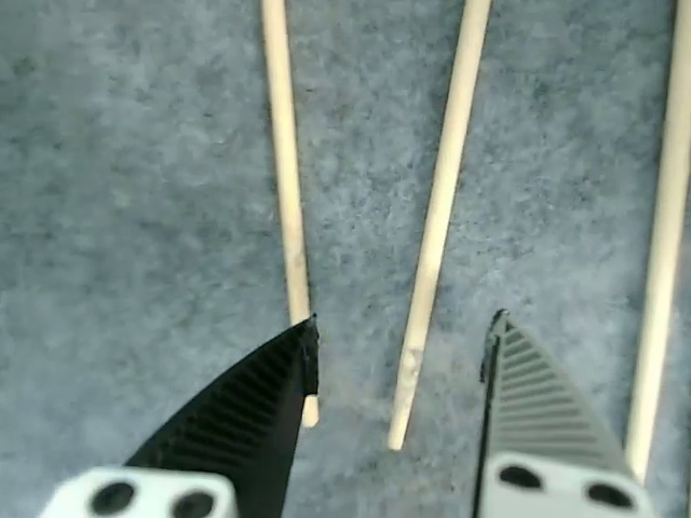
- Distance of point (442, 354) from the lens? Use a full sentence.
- From where the picture was taken, point (442, 354) is about 5.5 inches away.
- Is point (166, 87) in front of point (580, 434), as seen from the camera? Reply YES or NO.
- NO
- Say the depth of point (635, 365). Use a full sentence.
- The distance between the lens and point (635, 365) is 5.2 inches.
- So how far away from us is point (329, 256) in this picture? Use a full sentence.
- The z-distance from the camera to point (329, 256) is 5.3 inches.
